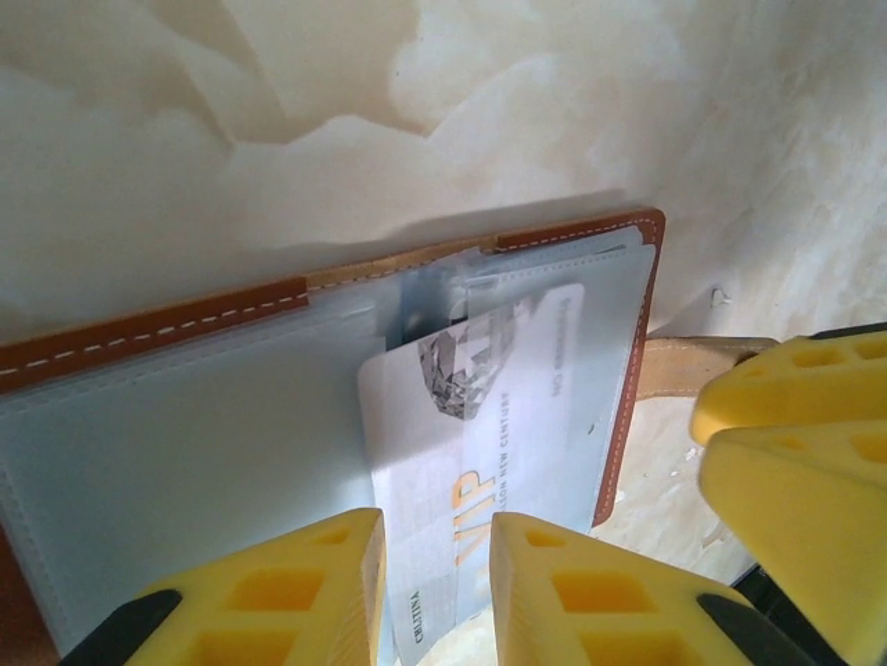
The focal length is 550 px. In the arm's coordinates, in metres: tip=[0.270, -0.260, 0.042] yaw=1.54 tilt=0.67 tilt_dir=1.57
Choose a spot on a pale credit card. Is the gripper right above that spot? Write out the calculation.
Pale credit card: at (466, 405)
Going straight down, the gripper lands at: (386, 486)
Gap right in the picture ≈ 0.019 m
Gap up in the picture ≈ 0.013 m
Picture right, in the arm's axes = (cos(yaw), sin(yaw)) = (cos(1.54), sin(1.54)) = (0.031, 1.000)
Picture up, in the arm's axes = (-sin(yaw), cos(yaw)) = (-1.000, 0.031)
Move = gap right × picture right + gap up × picture up = 0.019 × (0.031, 1.000) + 0.013 × (-1.000, 0.031) = (-0.012, 0.019) m
Target = tip + move = (0.270, -0.260) + (-0.012, 0.019) = (0.258, -0.241) m
Length of the move = √((-0.012)² + 0.019²) = 0.022 m
Lined up (within 0.02 m)? 0.022 ≥ 0.02, so no
